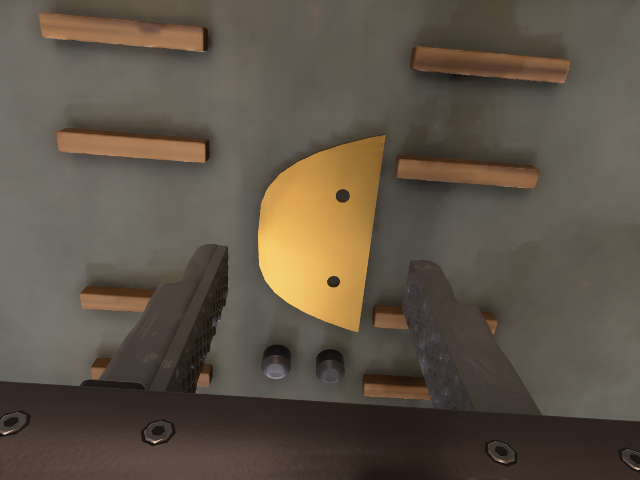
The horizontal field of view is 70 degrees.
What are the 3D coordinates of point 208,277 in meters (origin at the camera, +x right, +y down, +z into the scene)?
(-0.033, 0.011, 0.136)

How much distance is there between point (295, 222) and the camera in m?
0.19

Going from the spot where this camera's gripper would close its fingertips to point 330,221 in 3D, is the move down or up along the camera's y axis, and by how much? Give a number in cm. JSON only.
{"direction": "up", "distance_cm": 2.1}

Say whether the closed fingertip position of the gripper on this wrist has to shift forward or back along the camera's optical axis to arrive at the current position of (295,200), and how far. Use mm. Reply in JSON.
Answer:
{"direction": "forward", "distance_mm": 26}

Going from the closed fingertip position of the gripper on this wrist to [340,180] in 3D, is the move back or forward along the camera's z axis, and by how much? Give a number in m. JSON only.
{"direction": "forward", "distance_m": 0.022}

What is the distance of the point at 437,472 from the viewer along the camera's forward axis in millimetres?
64

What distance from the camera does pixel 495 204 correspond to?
19.4 cm

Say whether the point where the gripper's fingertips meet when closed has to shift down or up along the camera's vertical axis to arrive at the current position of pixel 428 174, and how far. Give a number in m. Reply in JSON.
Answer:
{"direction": "up", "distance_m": 0.039}

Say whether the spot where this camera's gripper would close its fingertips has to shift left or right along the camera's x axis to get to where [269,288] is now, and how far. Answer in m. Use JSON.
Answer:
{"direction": "left", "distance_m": 0.022}

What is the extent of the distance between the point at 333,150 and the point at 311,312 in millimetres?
75

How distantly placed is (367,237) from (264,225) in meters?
0.04

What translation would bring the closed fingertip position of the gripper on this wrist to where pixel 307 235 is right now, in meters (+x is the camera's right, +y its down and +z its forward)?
(-0.004, -0.015, 0.032)

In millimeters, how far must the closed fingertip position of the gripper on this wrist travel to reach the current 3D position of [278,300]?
53

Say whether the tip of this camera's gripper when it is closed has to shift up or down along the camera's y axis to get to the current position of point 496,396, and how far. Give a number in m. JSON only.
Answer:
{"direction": "down", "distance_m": 0.020}

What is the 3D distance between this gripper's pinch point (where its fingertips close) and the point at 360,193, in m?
0.04

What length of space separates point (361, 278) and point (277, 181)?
5.7 cm

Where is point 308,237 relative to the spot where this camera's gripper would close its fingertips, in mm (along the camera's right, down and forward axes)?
(-4, -14, 32)

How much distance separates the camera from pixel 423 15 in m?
0.17

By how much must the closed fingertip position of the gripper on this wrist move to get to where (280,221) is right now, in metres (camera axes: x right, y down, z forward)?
(-0.016, -0.021, 0.029)

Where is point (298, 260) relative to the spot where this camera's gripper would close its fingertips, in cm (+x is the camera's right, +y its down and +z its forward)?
(-0.9, -0.4, 3.7)
